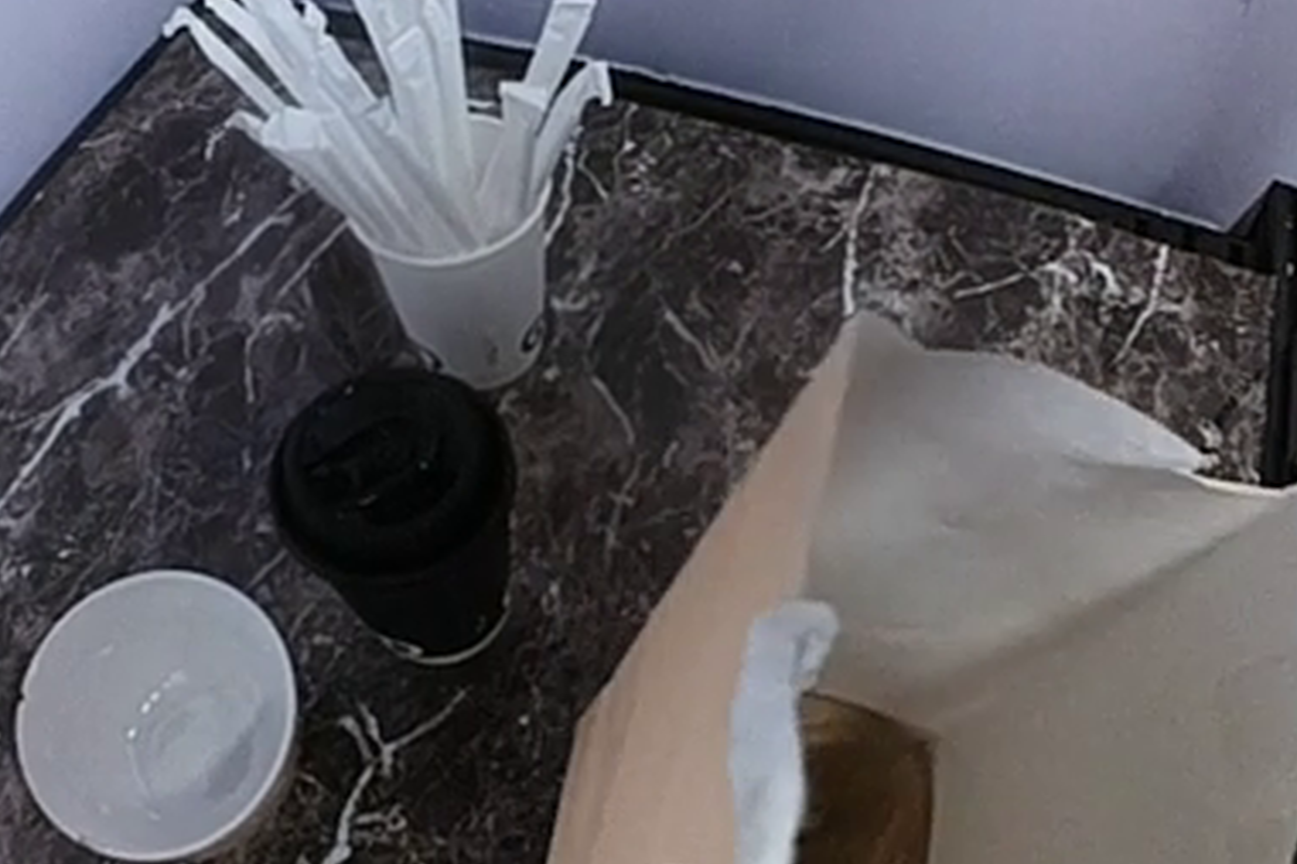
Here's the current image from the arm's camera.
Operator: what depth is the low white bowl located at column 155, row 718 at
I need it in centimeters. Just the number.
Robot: 43.8
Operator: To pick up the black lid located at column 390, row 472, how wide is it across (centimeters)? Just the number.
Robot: 8.3
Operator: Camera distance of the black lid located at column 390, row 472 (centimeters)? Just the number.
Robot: 39.1
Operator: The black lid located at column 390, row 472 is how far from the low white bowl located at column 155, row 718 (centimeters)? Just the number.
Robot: 16.7
